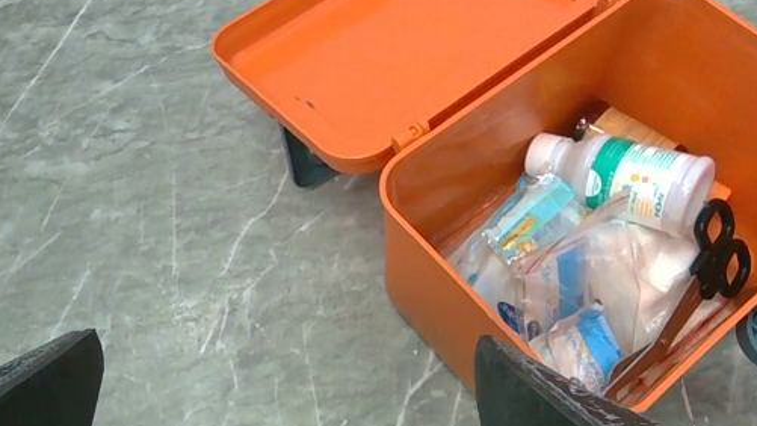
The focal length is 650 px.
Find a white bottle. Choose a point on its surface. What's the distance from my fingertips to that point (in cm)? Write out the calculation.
Where the fingertips would meet: at (285, 348), depth ≈ 14.9 cm
White bottle: at (605, 165), depth ≈ 37.0 cm
Ahead = object depth − fingertip depth = 37.0 − 14.9 = 22.1 cm
Right of the fingertips ≈ 17.3 cm
Down from the fingertips ≈ -7.8 cm
Distance = √(ahead² + right² + down²) = √(22.1² + 17.3² + (-7.8)²) = 29.1 cm
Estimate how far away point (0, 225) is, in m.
0.47
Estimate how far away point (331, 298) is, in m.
0.42
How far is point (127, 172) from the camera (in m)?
0.48
